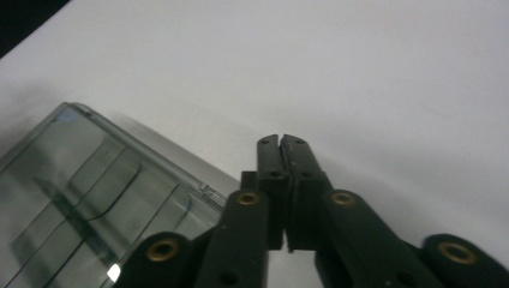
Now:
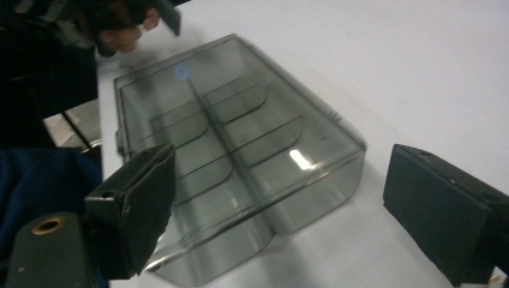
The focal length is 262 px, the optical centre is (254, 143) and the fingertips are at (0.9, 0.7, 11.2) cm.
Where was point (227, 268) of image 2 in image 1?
out of view
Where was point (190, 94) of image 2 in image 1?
[44, 198]
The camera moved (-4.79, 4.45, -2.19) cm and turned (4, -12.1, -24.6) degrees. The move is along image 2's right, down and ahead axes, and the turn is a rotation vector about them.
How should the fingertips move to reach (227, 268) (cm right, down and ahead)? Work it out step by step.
In image 1: out of view, so can't triangulate
Depth by eye ≈ 15.3 cm
Right of the camera = (x - centre x) × depth / focal length = (227 - 254) × 15.3 / 262 = -1.6 cm
Down from the camera = (y - centre y) × depth / focal length = (268 - 143) × 15.3 / 262 = 7.3 cm
From the fingertips = (right, down, depth) - fingertips = (-1.6, 7.3, 15.3) - (0.9, 0.7, 11.2) = (-2.5, 6.6, 4.1) cm
Between the fingers? no
